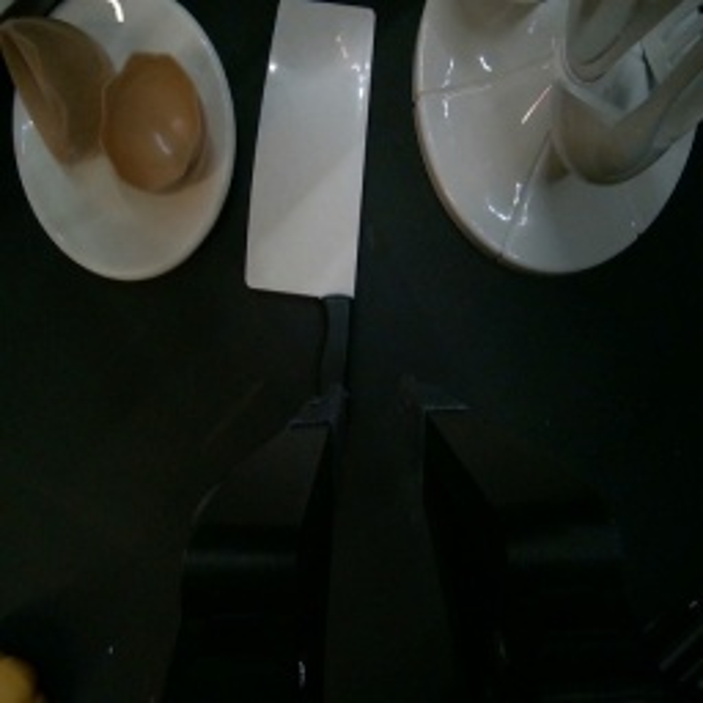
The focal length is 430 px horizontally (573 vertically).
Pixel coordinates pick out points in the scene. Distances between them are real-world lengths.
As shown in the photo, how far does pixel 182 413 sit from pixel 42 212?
0.09 m

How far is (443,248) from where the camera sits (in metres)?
0.21

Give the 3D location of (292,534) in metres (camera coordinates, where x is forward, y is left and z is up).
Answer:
(0.072, 0.010, -0.023)

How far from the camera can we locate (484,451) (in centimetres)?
9.3

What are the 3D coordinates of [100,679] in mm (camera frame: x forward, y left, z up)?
(213, 125, -122)

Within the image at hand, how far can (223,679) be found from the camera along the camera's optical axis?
64 mm

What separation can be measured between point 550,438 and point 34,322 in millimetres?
257

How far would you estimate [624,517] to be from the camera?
21.3cm

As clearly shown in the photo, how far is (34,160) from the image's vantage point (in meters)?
0.20

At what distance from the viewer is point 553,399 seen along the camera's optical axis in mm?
211

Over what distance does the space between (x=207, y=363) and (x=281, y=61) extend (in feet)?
0.38

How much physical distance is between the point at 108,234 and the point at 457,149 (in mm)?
166

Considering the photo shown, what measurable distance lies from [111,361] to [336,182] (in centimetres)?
12.8

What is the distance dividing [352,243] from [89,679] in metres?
0.21

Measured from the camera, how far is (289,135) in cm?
20.5

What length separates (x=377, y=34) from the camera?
0.21 m

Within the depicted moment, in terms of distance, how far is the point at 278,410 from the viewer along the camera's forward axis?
0.21 metres

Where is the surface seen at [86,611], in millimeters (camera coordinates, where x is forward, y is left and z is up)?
(212, 132, -96)
